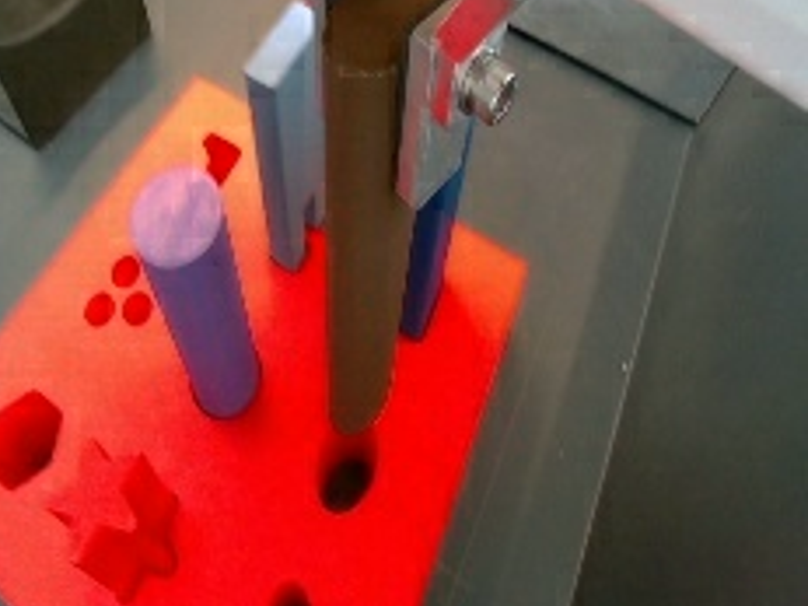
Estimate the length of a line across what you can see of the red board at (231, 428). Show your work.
Actual size ≈ 22.8 cm
Opposite edges: (18, 308), (438, 545)
Size in the image = sqrt((438 - 18)^2 + (545 - 308)^2) = 482 px
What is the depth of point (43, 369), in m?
0.270
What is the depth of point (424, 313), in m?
0.265
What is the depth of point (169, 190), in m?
0.193
